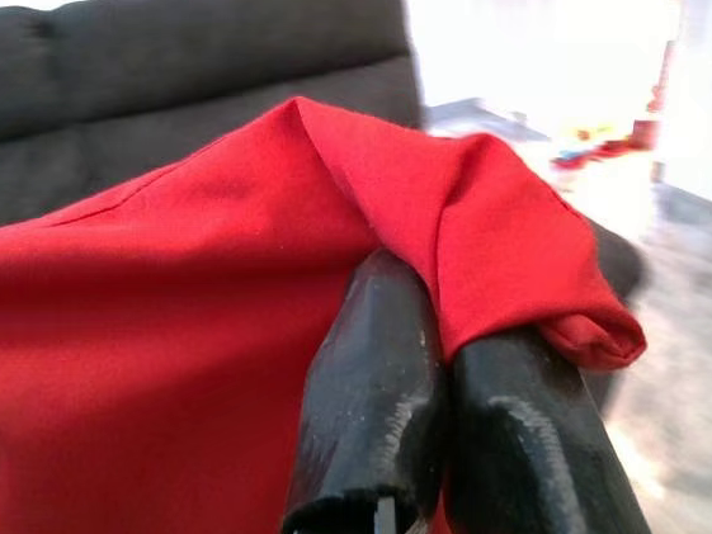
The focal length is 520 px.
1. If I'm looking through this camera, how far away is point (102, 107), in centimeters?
roughly 93.1cm
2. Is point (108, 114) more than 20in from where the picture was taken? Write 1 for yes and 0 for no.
1
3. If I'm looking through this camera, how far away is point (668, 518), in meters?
roughly 0.849m
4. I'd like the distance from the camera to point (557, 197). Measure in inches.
roughly 2.9in
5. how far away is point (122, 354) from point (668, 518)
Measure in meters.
roughly 1.031m
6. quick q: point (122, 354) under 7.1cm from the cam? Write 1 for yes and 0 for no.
0
